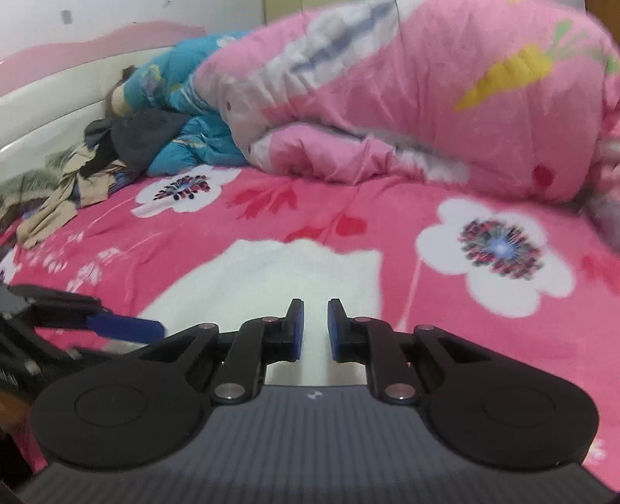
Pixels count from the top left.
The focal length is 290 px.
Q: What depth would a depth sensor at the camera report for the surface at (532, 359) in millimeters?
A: Approx. 189 millimetres.
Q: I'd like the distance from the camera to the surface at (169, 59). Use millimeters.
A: Approx. 644 millimetres.
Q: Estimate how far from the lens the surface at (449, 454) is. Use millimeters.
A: Approx. 37 millimetres.
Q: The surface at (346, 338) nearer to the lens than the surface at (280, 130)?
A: Yes.
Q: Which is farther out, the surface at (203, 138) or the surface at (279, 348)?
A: The surface at (203, 138).
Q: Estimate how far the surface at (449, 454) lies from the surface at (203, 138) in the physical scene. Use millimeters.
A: Approx. 705 millimetres.
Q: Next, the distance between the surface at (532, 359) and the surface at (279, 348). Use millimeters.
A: Approx. 241 millimetres.
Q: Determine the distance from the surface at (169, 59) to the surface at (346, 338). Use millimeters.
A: Approx. 902 millimetres.
